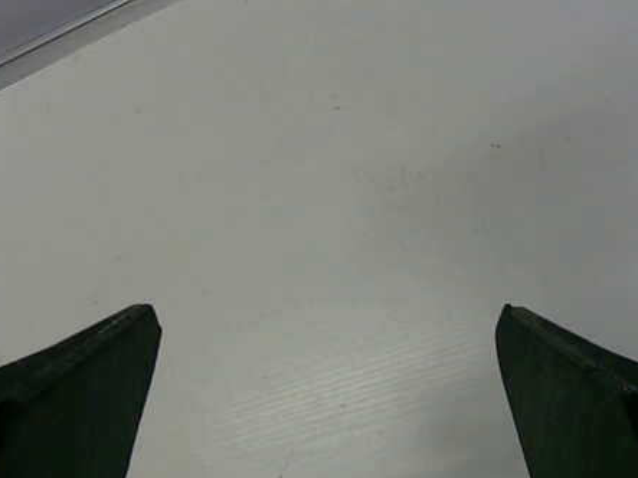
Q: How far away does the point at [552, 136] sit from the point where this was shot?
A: 376mm
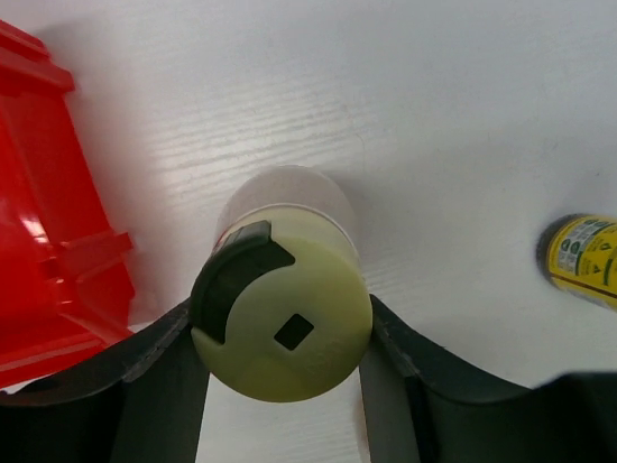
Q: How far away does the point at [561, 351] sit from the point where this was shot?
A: 247mm
